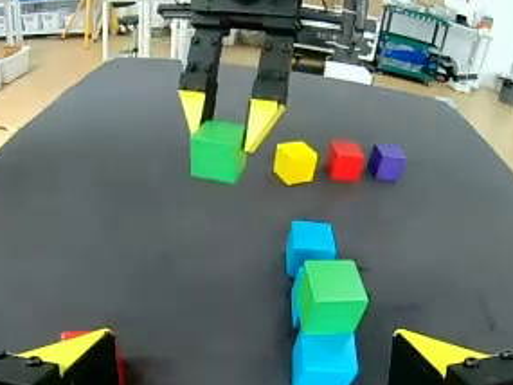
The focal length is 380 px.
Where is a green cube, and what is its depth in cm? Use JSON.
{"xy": [333, 297], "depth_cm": 18.3}
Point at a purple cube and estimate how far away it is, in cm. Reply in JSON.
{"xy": [389, 161], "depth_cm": 39.2}
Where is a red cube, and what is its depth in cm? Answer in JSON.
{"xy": [346, 157], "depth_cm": 37.8}
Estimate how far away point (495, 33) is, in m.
3.786
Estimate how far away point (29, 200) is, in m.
0.297
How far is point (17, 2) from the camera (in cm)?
332.2
